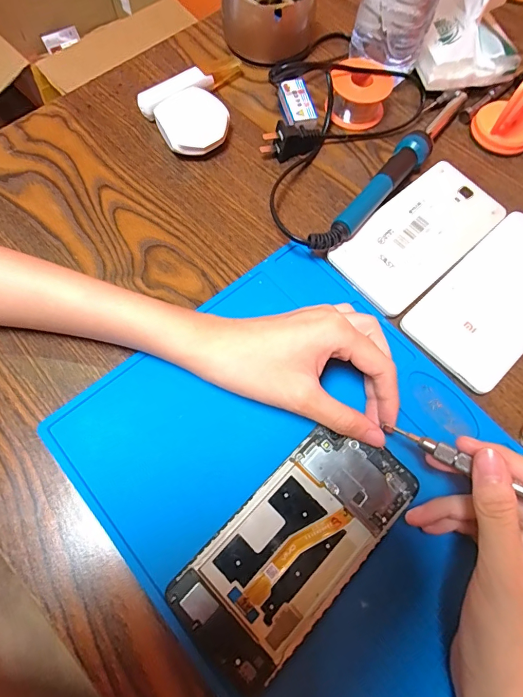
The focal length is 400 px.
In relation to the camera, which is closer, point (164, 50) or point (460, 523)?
point (460, 523)

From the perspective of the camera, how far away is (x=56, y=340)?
27.8cm

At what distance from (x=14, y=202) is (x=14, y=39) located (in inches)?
28.34

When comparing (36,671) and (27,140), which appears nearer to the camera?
(36,671)

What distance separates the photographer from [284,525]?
0.236m

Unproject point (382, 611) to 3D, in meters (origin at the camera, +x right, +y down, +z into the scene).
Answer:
(0.068, 0.149, 0.225)

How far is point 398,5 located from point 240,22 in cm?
14.6

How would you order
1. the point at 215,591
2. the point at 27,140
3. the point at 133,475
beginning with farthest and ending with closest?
1. the point at 27,140
2. the point at 133,475
3. the point at 215,591

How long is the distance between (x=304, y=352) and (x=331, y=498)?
93mm

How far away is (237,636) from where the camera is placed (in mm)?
212

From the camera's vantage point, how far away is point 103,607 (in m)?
0.221

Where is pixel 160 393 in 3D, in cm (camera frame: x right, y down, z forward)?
(-6.8, 3.0, 26.6)

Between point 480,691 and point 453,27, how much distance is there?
482 mm

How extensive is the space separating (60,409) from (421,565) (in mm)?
243

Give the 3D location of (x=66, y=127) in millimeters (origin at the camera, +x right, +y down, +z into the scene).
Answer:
(-172, -195, 349)

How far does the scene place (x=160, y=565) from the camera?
227 millimetres

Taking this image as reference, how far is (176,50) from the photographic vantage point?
39.8 centimetres

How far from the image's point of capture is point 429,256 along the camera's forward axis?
0.303 m

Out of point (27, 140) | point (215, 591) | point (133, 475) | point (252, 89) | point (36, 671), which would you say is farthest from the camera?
point (252, 89)

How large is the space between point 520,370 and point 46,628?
40.4cm

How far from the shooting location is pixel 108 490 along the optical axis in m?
0.246

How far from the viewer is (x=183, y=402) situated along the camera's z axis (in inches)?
10.38
